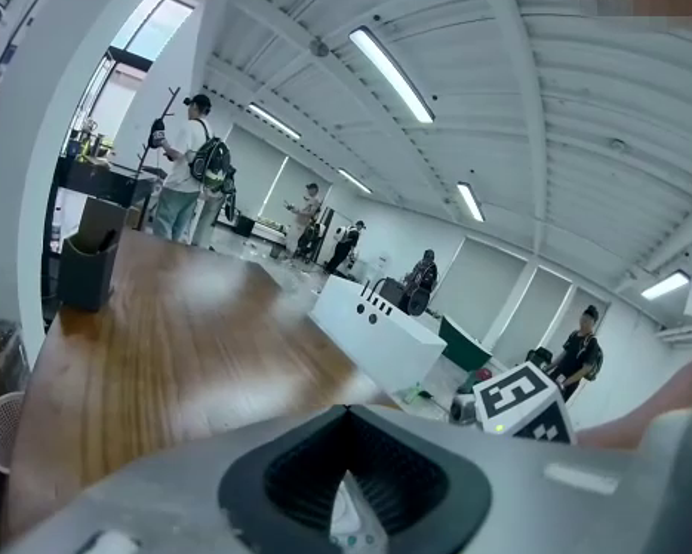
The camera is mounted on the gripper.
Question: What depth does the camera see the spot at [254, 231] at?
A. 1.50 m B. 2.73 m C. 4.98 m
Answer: C. 4.98 m

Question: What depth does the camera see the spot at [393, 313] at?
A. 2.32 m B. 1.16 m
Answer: A. 2.32 m

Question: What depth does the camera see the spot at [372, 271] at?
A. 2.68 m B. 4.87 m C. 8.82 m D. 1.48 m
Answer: B. 4.87 m

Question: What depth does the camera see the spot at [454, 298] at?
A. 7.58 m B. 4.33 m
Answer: B. 4.33 m

